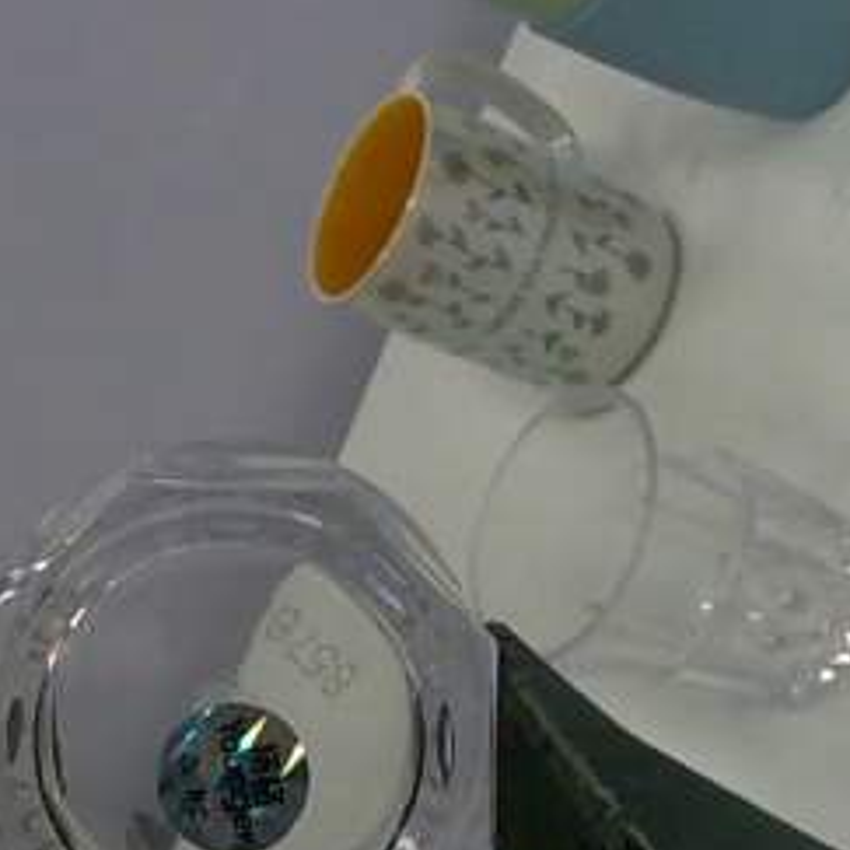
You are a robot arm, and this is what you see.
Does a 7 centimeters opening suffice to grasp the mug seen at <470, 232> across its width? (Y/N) N
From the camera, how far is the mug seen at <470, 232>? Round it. 49 centimeters
